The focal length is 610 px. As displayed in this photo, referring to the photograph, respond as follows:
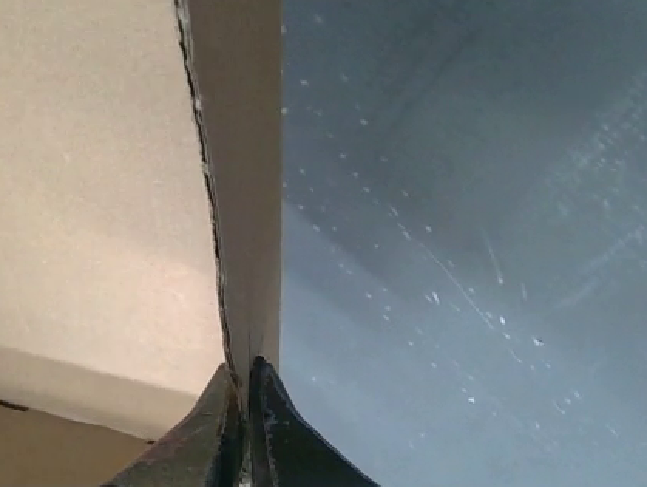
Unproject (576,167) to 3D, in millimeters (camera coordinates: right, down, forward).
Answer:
(71, -21, 179)

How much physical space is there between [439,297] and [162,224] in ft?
0.40

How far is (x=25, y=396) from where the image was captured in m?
0.25

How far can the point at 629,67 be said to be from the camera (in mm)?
156

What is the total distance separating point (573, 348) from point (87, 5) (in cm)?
18.6

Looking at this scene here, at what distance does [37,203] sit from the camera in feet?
0.57

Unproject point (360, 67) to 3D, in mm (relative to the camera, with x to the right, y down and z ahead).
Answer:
(12, -58, 206)

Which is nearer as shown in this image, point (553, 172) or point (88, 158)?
point (88, 158)

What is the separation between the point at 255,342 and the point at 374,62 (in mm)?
106

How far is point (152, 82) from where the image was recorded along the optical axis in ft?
0.46

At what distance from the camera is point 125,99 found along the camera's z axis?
145 mm

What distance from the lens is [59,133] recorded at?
15.5cm

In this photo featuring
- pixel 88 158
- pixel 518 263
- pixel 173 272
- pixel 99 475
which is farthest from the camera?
pixel 99 475

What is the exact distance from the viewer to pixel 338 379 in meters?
0.34

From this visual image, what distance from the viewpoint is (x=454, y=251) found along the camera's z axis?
22.6 centimetres

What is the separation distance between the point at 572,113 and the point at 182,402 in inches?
6.36

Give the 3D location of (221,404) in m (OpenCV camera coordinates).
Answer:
(-0.019, 0.030, 0.109)

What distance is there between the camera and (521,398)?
0.25 m

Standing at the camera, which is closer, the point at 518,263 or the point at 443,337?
the point at 518,263

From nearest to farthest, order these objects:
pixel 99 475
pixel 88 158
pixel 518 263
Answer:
1. pixel 88 158
2. pixel 518 263
3. pixel 99 475

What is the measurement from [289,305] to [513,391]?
4.86 inches
